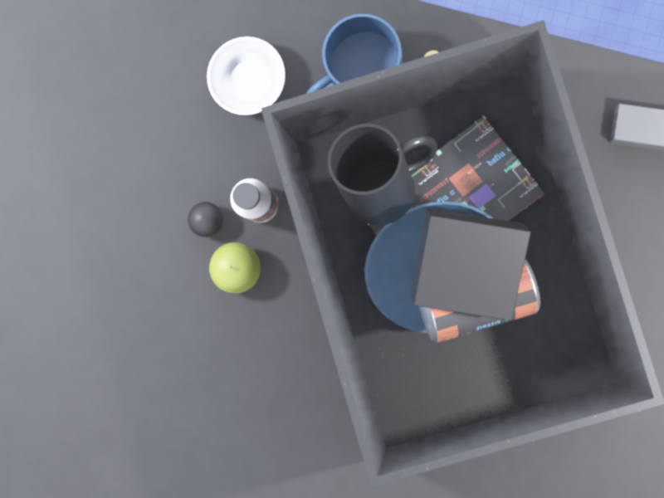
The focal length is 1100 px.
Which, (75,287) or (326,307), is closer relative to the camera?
(326,307)

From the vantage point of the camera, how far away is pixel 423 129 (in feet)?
4.37

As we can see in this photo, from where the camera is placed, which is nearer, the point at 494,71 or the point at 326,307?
the point at 326,307

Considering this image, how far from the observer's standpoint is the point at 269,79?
135.1cm

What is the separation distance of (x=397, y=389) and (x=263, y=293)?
20.0 centimetres

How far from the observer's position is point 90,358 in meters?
1.36

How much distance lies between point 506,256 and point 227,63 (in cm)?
45.0

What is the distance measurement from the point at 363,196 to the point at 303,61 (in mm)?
312

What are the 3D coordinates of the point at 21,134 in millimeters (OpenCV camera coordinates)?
(-390, -144, 1380)

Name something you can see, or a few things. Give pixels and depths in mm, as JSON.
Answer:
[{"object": "ball", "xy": [205, 219], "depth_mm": 1310}, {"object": "mug", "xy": [358, 49], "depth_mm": 1342}, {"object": "bowl", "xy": [246, 75], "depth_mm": 1353}, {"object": "box", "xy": [470, 264], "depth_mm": 1118}]

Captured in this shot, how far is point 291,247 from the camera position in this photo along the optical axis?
1.34 metres

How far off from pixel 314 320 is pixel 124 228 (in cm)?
26.3

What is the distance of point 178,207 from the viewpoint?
4.452 feet

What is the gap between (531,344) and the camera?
130.6 centimetres

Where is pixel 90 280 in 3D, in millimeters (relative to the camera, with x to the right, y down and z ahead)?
(-299, 40, 1362)

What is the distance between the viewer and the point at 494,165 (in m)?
1.28

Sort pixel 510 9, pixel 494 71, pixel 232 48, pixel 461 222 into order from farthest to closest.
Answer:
pixel 510 9 > pixel 232 48 > pixel 494 71 > pixel 461 222

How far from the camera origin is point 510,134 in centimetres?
132.1
